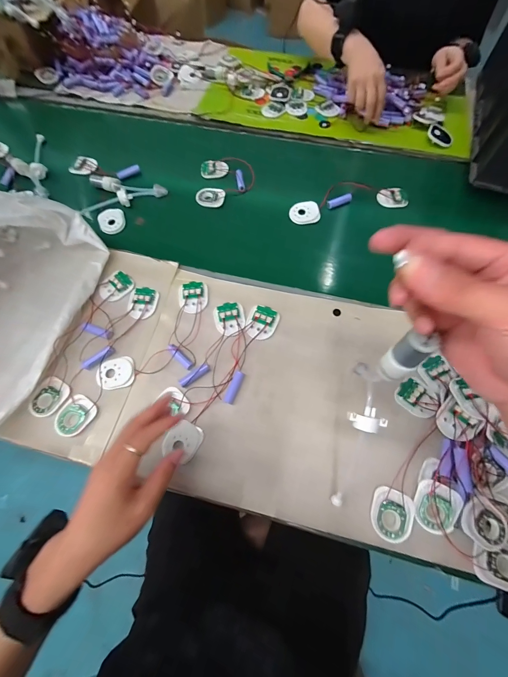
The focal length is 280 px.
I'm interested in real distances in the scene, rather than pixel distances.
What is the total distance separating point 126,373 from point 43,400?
13.1cm

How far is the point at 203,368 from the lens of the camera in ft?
1.385

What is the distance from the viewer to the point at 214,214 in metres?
0.590

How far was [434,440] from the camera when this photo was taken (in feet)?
1.239

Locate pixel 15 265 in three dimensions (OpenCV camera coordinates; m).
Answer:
(-0.450, -0.138, 0.527)

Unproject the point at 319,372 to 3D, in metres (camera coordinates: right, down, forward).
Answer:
(0.099, 0.052, 0.422)

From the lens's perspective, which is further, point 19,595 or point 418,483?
point 418,483

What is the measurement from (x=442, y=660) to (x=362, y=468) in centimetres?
141.6

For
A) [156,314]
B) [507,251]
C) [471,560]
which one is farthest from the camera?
[156,314]

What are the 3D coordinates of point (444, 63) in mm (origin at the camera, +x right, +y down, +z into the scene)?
(444, -640, 651)

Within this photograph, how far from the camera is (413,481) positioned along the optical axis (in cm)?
36.5

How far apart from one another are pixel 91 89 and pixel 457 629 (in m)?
2.185

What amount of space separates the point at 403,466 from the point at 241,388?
0.789 ft

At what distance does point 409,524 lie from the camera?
13.58 inches

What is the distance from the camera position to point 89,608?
1.057 metres

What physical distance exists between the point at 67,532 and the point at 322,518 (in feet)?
0.933

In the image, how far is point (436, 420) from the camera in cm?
37.9

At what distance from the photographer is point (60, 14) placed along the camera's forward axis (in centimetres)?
69.3

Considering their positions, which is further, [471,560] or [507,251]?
[471,560]

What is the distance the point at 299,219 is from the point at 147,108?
54.0 centimetres

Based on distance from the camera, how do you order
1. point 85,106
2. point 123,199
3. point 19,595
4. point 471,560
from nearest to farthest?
point 19,595 → point 471,560 → point 123,199 → point 85,106

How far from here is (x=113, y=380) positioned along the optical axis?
430 mm

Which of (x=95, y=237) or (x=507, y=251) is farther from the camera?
(x=95, y=237)
